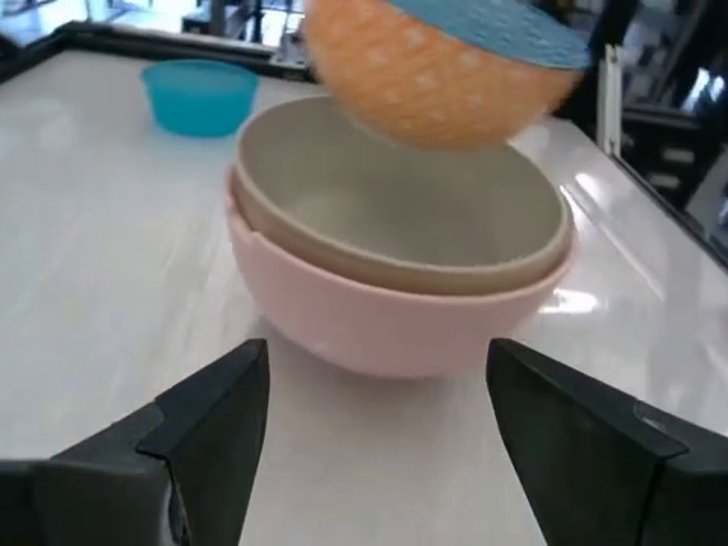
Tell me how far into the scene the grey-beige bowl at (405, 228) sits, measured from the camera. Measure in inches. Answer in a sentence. The camera sees the grey-beige bowl at (405, 228) at a depth of 12.5 inches.
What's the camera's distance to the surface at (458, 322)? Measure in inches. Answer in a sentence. The range from the camera to the surface at (458, 322) is 7.9 inches.
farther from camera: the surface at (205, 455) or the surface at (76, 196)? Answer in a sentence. Measured from the camera, the farther of the surface at (205, 455) and the surface at (76, 196) is the surface at (76, 196).
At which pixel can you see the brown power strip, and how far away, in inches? I'd need a view that shows the brown power strip, and this one doesn't.
